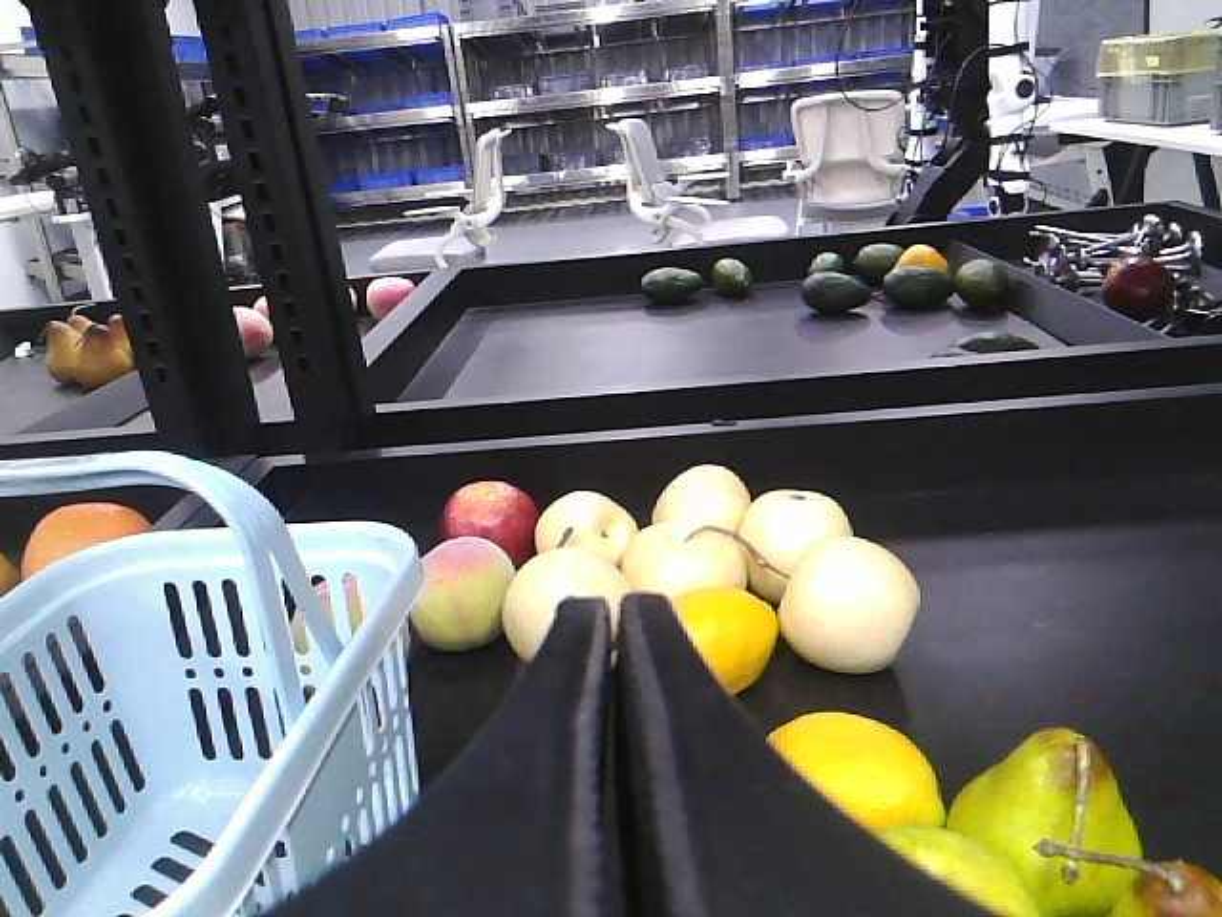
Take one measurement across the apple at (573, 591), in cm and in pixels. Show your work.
Actual span ≈ 7.9 cm
Opposite edges: (503, 618), (621, 573)
Span in pixels = √((621 - 503)² + (618 - 573)²) = 126 px
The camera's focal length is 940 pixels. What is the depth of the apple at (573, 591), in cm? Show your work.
Depth = focal length × actual span / span in pixels = 940 × 7.9 / 126 = 58.9 cm
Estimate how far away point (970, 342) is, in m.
1.00
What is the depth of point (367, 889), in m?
0.06
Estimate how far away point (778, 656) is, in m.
0.60
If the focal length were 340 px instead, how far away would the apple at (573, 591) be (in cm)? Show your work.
Depth = focal length × actual span / span in pixels = 340 × 7.9 / 126 = 21.3 cm
